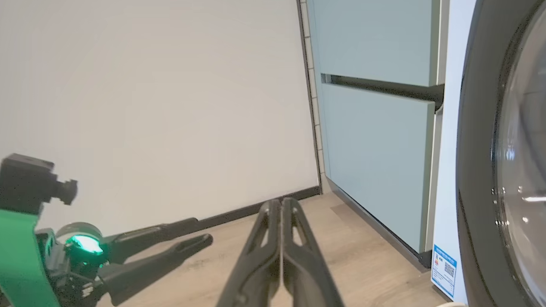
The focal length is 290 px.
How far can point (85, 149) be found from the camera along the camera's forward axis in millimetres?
991

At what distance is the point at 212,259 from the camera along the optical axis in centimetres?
93.2

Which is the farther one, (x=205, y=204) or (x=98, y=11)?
(x=205, y=204)

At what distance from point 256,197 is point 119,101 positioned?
0.599 metres

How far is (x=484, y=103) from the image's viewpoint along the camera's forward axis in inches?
15.73

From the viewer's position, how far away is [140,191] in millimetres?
1079

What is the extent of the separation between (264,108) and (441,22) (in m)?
0.670

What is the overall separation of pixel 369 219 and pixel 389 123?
17.97 inches

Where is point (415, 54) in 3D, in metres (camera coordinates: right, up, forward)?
(0.270, 0.189, 0.552)

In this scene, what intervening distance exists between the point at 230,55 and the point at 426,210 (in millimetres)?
756

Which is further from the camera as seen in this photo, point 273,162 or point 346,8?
point 273,162

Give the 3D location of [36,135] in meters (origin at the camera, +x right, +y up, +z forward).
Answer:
(-0.763, 0.059, 0.943)

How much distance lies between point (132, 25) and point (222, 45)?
0.891 ft

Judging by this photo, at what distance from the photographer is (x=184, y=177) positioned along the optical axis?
1097 mm

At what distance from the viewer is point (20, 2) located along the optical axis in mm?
822

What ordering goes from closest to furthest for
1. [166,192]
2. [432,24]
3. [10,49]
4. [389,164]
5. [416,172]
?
[432,24] < [416,172] < [389,164] < [10,49] < [166,192]

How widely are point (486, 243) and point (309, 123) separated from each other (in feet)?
2.591

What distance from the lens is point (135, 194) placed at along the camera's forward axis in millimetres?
1078

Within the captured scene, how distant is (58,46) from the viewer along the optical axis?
87.9 centimetres

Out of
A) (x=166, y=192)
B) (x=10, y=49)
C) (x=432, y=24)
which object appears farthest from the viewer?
(x=166, y=192)

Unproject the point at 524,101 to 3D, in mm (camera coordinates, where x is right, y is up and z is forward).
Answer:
(336, 71, 371)

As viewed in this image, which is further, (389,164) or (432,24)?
(389,164)

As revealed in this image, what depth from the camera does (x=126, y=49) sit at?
36.25 inches
